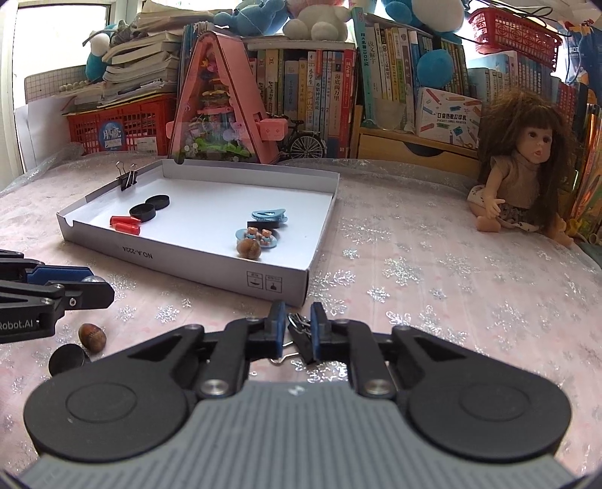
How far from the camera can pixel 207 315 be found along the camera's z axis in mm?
193

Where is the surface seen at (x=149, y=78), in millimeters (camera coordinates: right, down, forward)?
(-301, -329, 447)

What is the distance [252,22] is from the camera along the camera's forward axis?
43.6cm

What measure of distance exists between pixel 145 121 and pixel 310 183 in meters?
0.412

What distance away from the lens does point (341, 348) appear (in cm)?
9.1

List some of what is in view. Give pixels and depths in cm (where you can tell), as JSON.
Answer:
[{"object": "black cap", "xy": [67, 359]}, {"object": "doll", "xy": [526, 169], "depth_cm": 32.1}, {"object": "loose brown nut", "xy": [92, 336], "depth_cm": 14.5}, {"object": "black binder clip", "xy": [301, 338], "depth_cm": 17.4}]

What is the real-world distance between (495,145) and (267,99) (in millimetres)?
422

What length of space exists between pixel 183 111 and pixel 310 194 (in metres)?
0.254

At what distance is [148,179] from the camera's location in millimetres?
399

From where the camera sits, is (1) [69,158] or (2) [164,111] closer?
(2) [164,111]

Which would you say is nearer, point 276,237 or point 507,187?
point 276,237

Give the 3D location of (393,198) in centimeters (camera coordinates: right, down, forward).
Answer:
(14.5, -6.2, 40.2)

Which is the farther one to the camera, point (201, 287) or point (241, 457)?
point (201, 287)

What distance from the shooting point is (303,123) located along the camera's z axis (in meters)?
0.500

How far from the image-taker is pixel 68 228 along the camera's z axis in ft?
0.780

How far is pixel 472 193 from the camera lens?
0.390m

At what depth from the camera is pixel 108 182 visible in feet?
1.363

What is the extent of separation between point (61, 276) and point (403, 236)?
335 millimetres
